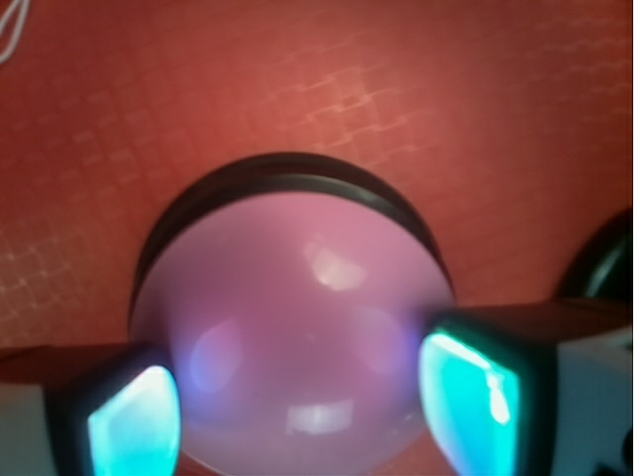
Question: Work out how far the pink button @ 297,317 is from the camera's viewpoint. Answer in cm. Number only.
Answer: 6.2

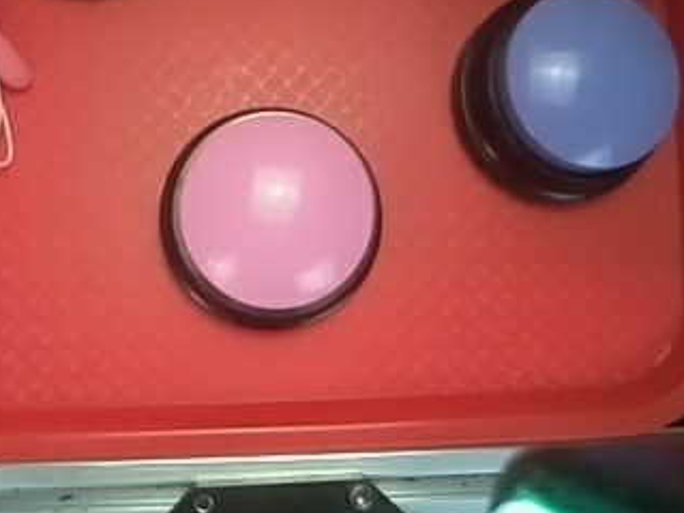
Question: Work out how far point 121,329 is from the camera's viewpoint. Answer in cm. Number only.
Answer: 27.2

